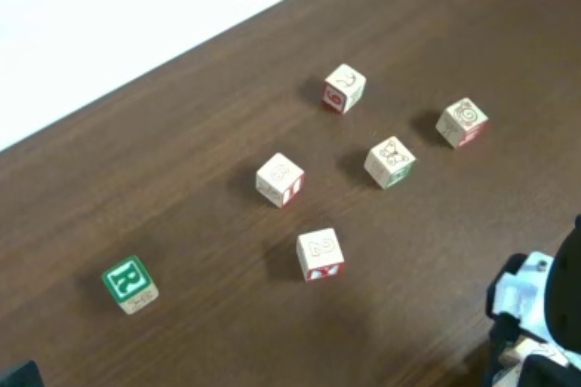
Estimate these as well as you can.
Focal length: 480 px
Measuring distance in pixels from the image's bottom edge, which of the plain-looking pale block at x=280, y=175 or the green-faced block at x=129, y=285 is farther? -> the plain-looking pale block
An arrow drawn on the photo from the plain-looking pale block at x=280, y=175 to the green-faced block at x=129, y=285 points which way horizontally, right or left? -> left
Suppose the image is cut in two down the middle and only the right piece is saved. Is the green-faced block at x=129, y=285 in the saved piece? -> no
